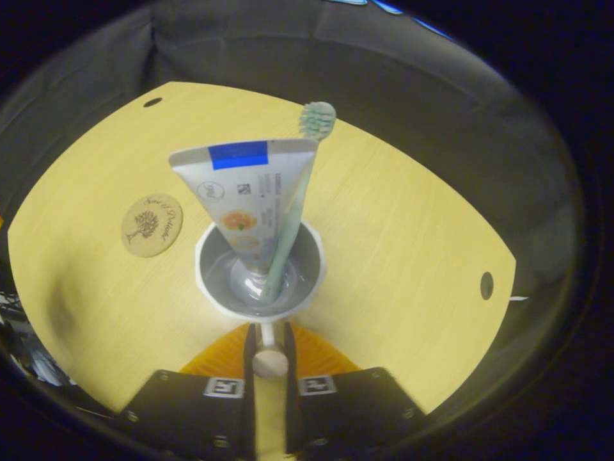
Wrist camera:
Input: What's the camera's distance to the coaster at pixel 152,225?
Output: about 19.5 centimeters
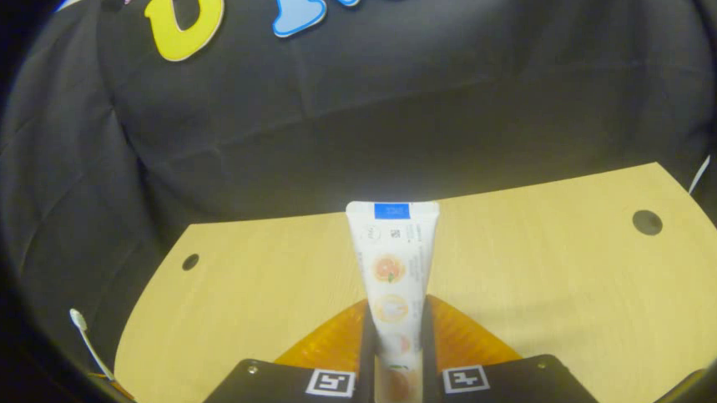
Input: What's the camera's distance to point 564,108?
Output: about 28.9 centimeters
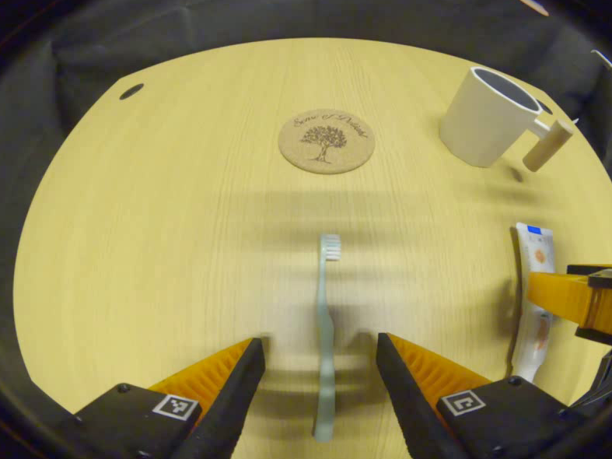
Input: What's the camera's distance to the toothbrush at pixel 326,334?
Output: about 16.0 centimeters
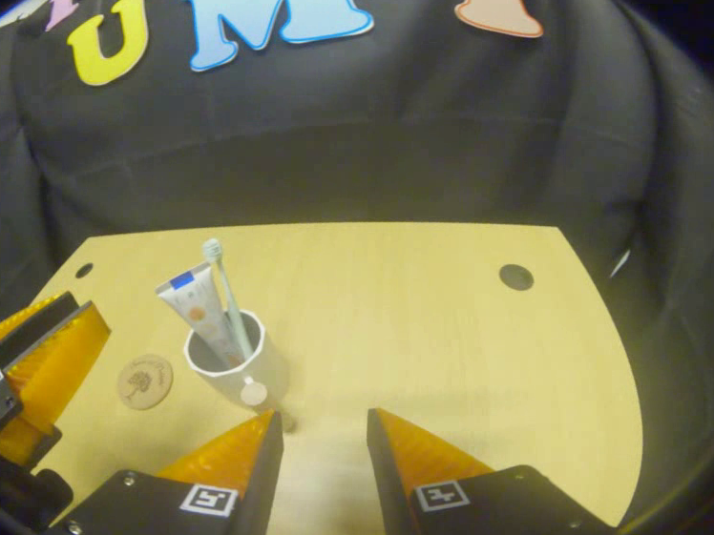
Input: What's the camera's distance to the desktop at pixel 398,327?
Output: about 35.6 centimeters
